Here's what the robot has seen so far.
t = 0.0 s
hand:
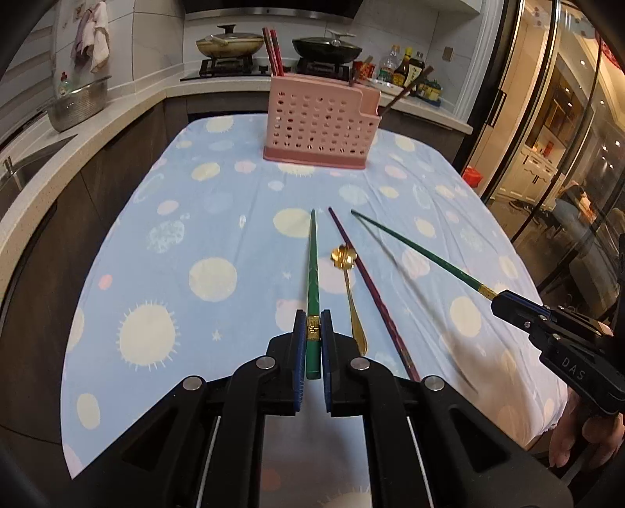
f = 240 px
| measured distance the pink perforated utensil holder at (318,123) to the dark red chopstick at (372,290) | 26.4 cm |
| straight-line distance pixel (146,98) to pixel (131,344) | 73.6 cm |
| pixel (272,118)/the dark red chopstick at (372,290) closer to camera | The dark red chopstick at (372,290) |
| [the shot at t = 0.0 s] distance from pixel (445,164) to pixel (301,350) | 64.7 cm |
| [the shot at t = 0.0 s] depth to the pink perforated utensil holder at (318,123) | 33.6 cm |
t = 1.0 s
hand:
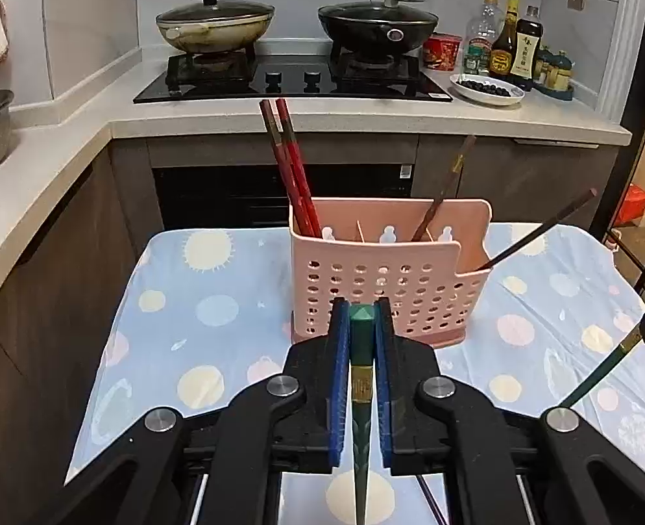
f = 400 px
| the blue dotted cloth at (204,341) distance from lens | 40.0 cm |
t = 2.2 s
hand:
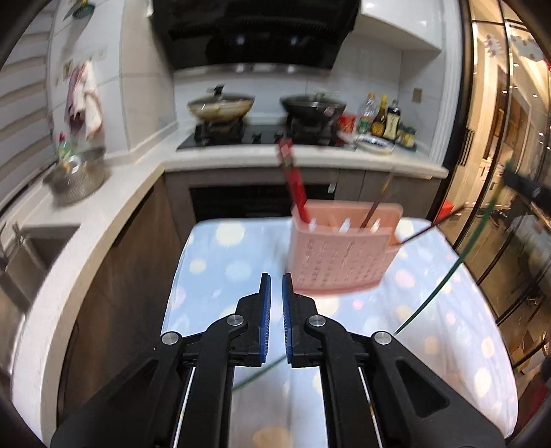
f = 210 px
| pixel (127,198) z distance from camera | 46.5 cm |
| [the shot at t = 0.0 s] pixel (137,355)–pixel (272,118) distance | 35.6 cm |
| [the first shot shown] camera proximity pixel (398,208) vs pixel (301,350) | Pixel (301,350) |
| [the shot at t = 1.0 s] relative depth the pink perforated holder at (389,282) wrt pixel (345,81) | -59.3 cm |
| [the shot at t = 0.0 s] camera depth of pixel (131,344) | 15.8 cm |
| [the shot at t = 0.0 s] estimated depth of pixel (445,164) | 54.7 cm |
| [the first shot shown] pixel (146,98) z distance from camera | 48.8 cm |
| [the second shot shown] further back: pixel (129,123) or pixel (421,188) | Pixel (421,188) |
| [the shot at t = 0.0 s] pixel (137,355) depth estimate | 15.4 cm |
